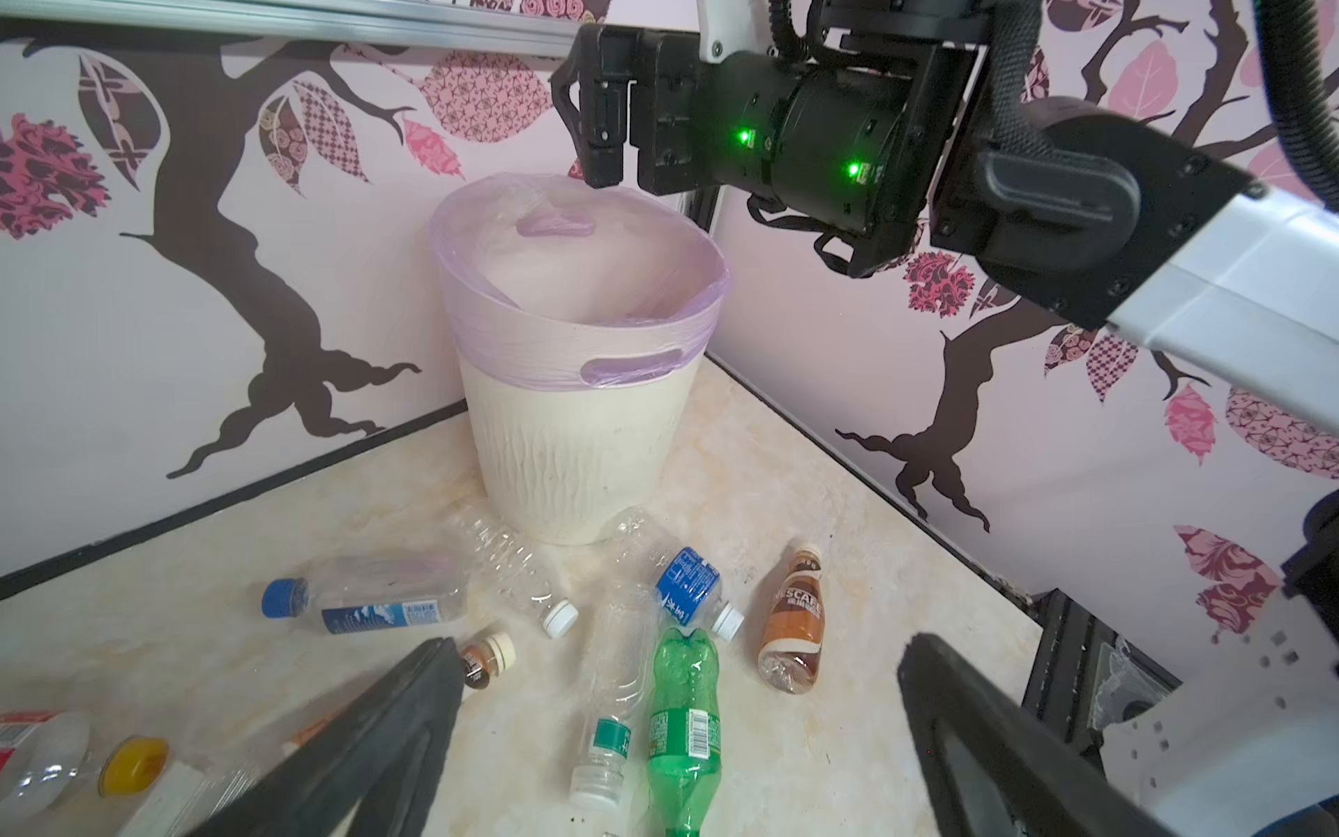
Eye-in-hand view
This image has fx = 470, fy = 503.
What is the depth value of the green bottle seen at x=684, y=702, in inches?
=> 16.0 inches
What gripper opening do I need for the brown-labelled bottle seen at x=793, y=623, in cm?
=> 5.8 centimeters
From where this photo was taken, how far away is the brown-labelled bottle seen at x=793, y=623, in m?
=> 0.473 meters
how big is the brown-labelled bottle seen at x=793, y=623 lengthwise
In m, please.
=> 0.161 meters
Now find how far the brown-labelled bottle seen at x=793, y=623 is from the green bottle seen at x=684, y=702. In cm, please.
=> 13.5 centimeters
